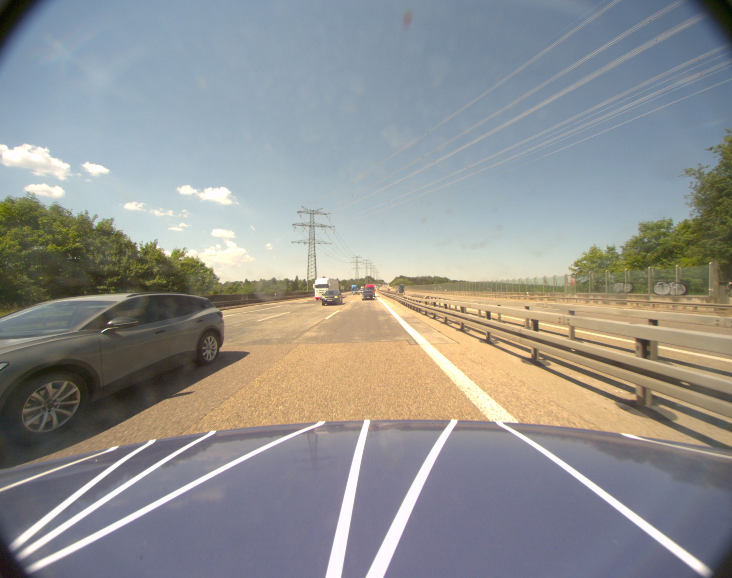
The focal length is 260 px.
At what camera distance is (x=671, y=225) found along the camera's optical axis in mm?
25212

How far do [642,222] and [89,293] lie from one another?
2014 inches

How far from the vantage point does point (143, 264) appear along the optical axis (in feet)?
73.8

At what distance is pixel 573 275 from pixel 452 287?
43.6 m

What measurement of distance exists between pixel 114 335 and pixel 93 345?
0.24 m

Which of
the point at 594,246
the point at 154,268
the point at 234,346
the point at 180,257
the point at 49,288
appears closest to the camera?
the point at 234,346

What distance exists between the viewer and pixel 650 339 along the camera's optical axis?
4998mm

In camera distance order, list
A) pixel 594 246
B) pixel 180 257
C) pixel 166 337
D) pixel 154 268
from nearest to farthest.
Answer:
pixel 166 337, pixel 154 268, pixel 180 257, pixel 594 246

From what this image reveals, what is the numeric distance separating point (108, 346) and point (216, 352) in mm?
2418

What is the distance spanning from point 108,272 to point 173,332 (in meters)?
23.4

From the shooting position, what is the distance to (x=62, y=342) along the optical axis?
3198 mm

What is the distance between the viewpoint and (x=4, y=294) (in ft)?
50.9

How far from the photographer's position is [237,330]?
11.4m

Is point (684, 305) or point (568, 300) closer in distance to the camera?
point (684, 305)

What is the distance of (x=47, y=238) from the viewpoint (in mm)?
18475

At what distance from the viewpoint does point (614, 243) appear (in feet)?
116

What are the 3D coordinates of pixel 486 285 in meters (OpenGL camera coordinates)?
(25.64, 1.30, -55.21)

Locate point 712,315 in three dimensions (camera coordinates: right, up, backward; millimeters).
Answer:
(23256, -1592, -17322)

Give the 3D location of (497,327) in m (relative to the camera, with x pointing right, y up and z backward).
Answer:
(4.83, -1.32, -9.57)

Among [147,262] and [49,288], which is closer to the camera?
[49,288]

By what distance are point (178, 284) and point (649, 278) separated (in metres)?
42.9

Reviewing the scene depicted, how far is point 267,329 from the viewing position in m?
11.4

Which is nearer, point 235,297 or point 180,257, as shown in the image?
point 180,257
